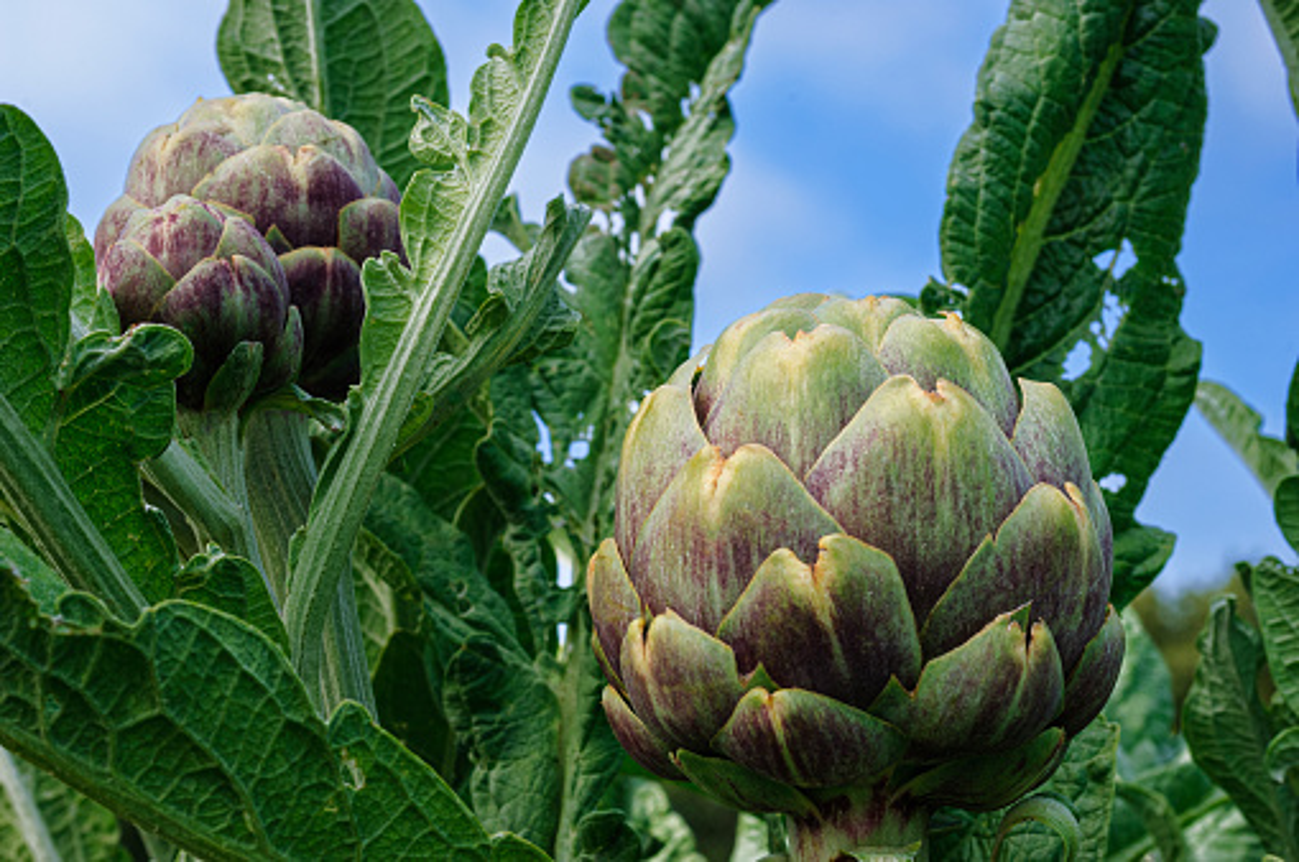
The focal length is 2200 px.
Q: The artichoke near [284, 205] from the artichoke stem near [279, 526], distance? No need to be exact.
A: It's about 107 mm.
Q: Tell me the distance from the viewpoint to the artichoke stem near [279, 526]. No need to be exact.
A: It's 734 mm away.
Q: Could you tell me the width of the artichoke near [284, 205]? No need to be exact.
A: Around 84 mm across.
